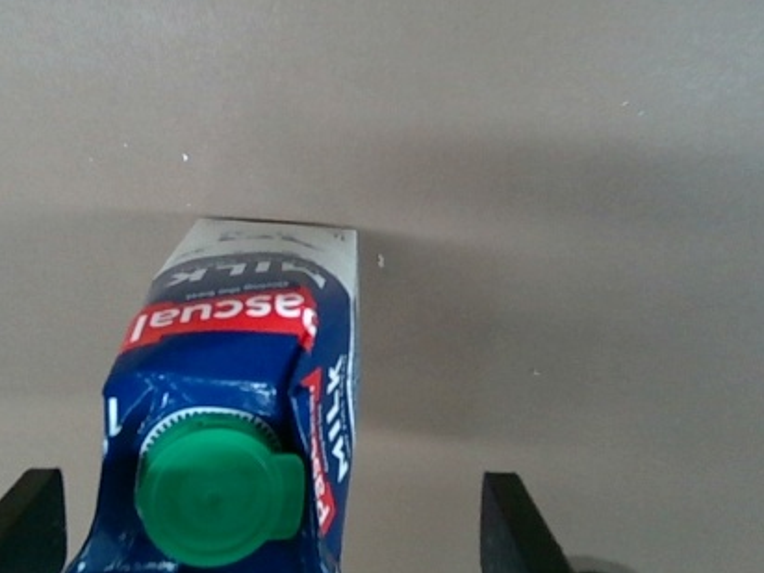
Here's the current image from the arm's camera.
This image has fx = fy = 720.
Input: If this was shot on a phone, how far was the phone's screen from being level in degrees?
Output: 17°
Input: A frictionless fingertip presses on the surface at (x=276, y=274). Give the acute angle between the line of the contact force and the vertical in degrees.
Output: 90°
